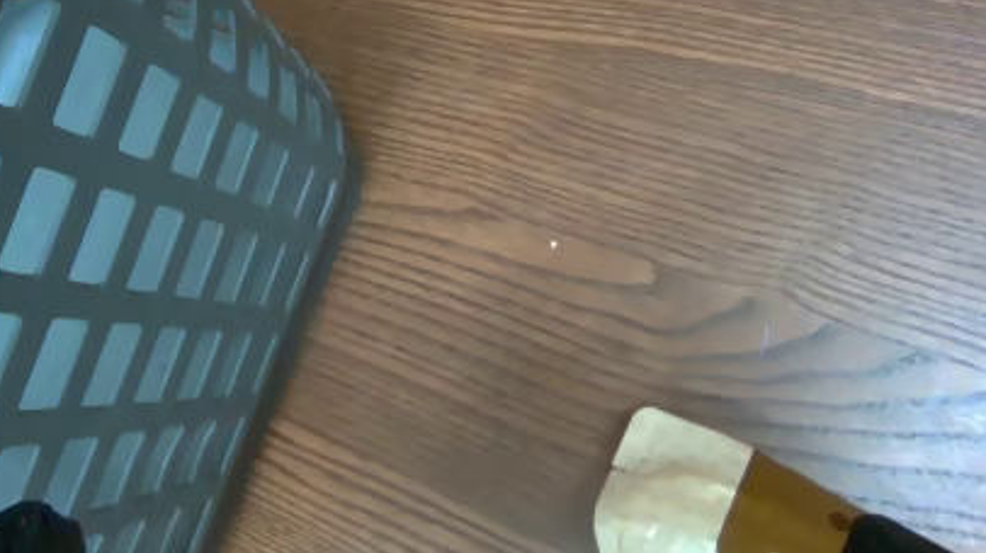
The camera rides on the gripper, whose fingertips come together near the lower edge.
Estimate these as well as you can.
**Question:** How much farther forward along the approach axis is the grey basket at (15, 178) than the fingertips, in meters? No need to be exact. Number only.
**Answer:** 0.10

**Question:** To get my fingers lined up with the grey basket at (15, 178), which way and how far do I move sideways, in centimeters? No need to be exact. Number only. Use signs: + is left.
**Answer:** 10

